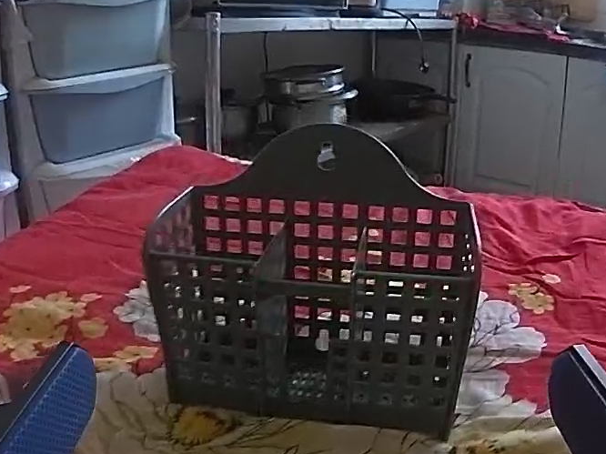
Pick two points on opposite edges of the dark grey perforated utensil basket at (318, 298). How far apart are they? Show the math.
Real size ≈ 17.7 cm
Edges: (142, 249), (478, 294)
Size in pixels = √((478 − 142)² + (294 − 249)²) = 339 px
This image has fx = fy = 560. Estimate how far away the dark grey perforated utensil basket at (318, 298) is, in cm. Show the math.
Depth = focal length × real size / size in pixels = 560 × 17.7 / 339 = 29.2 cm
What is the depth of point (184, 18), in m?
1.110
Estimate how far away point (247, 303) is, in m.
0.292
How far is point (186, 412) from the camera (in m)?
0.302
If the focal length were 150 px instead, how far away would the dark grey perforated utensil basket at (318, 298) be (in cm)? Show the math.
Depth = focal length × real size / size in pixels = 150 × 17.7 / 339 = 7.8 cm
